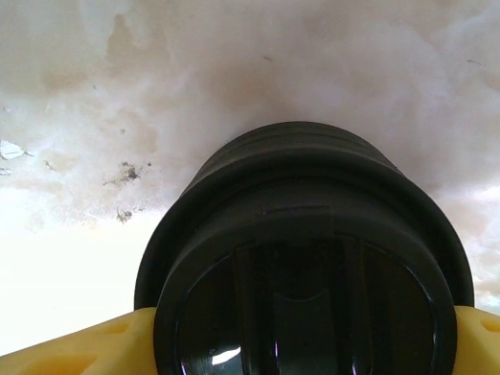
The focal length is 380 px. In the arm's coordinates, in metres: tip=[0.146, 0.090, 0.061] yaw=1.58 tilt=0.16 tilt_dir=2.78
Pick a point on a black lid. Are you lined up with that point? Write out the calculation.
Black lid: pixel (306, 299)
Where the gripper would land: (306, 328)
Gap right in the image ≈ -0.001 m
Gap up in the image ≈ 0.014 m
Image right, in the arm's axes = (cos(yaw), sin(yaw)) = (cos(1.58), sin(1.58)) = (-0.009, 1.000)
Image up, in the arm's axes = (-sin(yaw), cos(yaw)) = (-1.000, -0.009)
Move = gap right * image right + gap up * image up = -0.001 * (-0.009, 1.000) + 0.014 * (-1.000, -0.009) = (-0.014, -0.001) m
Goal = tip + move = (0.146, 0.090) + (-0.014, -0.001) = (0.132, 0.089) m
Length of the move = sqrt((-0.014)^2 + (-0.001)^2) = 0.014 m
Lined up (within 0.02 m)? 0.014 < 0.02, so yes
